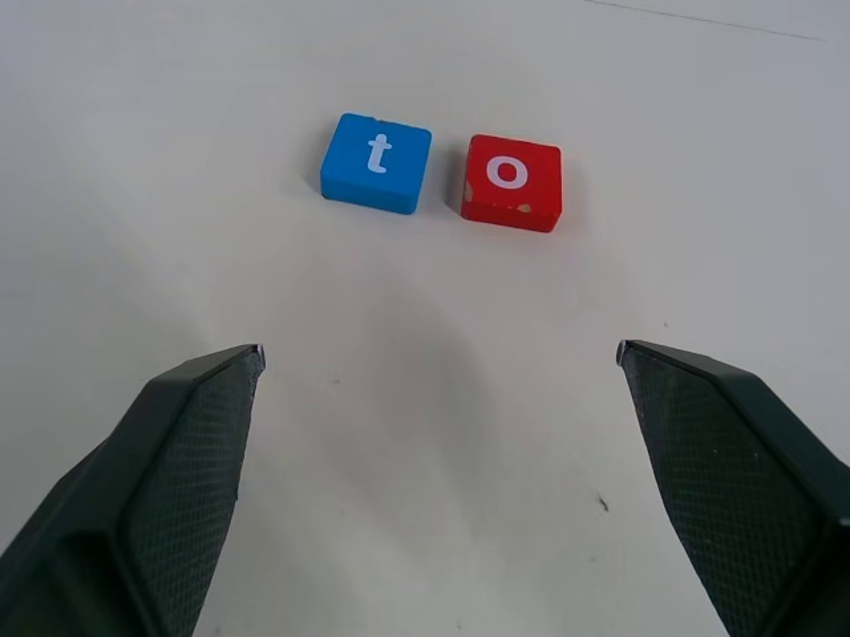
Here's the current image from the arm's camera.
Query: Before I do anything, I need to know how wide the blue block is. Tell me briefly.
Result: Maybe 0.03 m.
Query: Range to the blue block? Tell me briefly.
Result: Somewhere near 0.17 m.
